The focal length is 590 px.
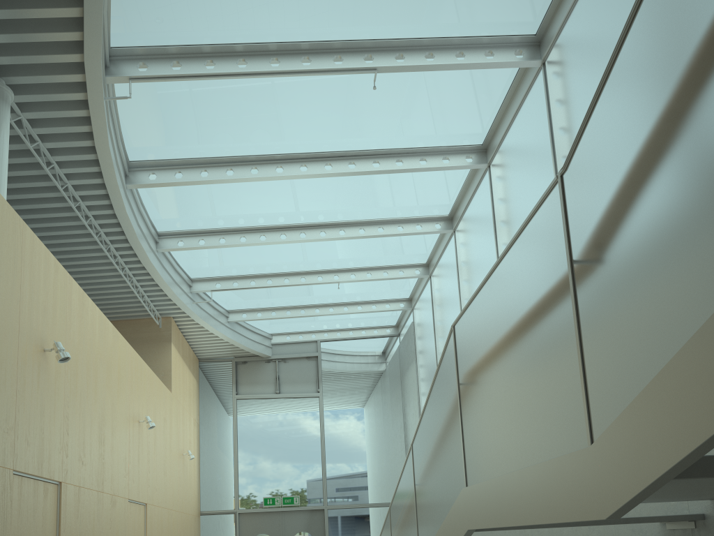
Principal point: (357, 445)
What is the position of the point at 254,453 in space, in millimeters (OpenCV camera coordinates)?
(-2340, 193, 13477)

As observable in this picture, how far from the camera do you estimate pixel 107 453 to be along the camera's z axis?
6809 millimetres

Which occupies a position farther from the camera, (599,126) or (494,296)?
(494,296)

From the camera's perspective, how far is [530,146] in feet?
20.5

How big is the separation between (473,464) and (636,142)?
6.34 ft

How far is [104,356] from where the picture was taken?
269 inches

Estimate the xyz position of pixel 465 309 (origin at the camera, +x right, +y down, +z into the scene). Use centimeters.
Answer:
(62, -77, 337)

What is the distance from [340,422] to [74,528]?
8.50 m

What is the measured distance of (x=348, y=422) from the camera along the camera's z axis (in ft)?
45.3

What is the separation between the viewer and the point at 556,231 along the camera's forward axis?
2202 mm

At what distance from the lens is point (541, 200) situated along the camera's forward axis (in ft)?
7.56

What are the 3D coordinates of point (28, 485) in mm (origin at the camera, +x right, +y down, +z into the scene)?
(-2694, 327, 4855)

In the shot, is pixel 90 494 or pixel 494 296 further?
pixel 90 494

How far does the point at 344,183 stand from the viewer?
26.1 feet

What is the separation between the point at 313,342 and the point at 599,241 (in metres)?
12.4

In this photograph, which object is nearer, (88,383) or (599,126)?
(599,126)

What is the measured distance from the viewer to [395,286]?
11.8 metres

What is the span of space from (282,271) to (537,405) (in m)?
8.85

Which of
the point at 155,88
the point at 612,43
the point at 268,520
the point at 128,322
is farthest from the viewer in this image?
the point at 268,520

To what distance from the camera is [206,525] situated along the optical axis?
13126mm

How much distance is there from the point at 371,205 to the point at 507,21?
330cm

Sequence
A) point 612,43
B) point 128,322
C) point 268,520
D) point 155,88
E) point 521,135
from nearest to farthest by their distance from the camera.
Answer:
point 612,43 → point 155,88 → point 521,135 → point 128,322 → point 268,520

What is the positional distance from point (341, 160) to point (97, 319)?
352 centimetres
